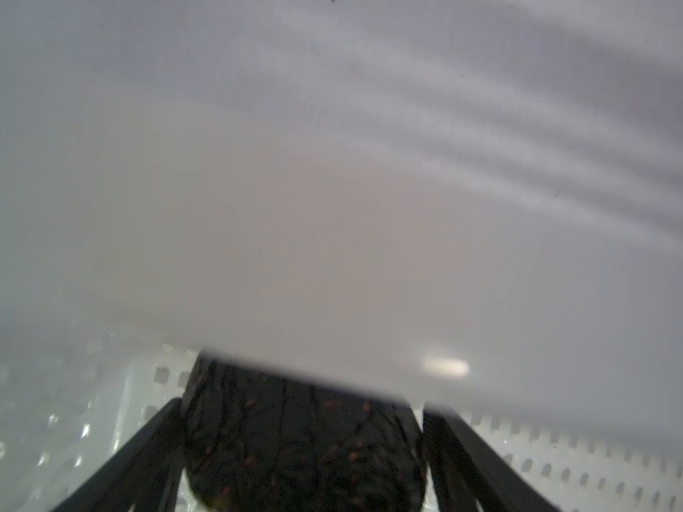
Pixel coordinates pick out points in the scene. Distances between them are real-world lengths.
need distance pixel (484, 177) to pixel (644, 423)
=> 0.132 metres
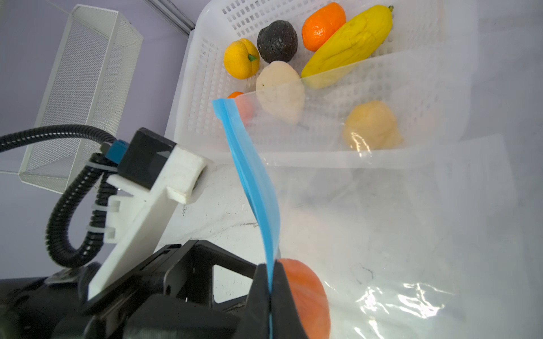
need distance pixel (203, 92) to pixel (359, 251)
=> 0.339 metres
